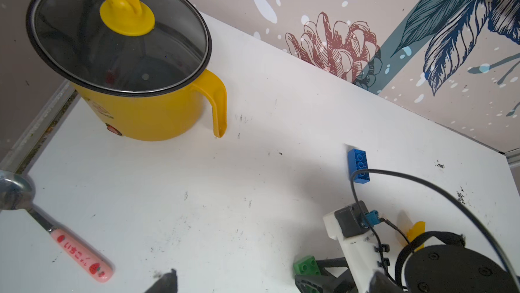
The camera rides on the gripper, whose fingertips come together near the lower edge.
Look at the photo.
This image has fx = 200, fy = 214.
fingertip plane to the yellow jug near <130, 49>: 17.6 cm
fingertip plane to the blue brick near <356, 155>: 32.4 cm
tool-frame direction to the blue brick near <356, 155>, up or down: down
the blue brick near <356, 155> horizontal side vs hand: right
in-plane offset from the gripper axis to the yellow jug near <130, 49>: 14.9 cm left, 10.0 cm up
